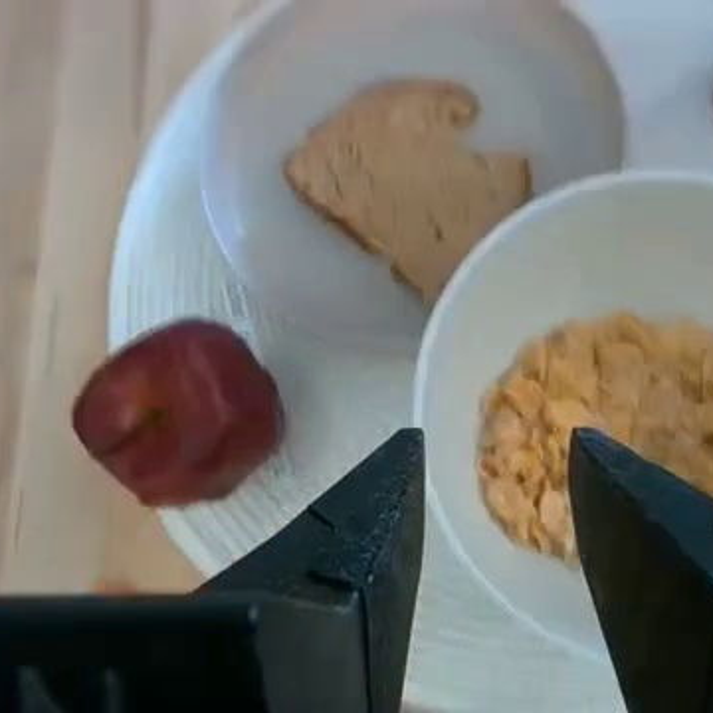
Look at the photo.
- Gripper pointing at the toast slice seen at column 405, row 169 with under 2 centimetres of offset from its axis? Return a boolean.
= False
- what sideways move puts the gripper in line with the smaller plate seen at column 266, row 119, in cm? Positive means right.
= -9.7
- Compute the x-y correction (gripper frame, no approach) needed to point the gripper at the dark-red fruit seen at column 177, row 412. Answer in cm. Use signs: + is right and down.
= (-9.7, 3.1)
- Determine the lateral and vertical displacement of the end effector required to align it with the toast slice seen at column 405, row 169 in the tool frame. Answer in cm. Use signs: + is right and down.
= (-3.1, -3.4)
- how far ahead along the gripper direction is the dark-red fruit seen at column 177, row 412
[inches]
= 3.5
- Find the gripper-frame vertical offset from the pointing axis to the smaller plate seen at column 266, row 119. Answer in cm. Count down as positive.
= -5.4
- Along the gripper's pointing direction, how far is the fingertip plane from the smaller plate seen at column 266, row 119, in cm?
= 22.4
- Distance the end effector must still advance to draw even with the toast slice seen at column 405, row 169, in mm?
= 195
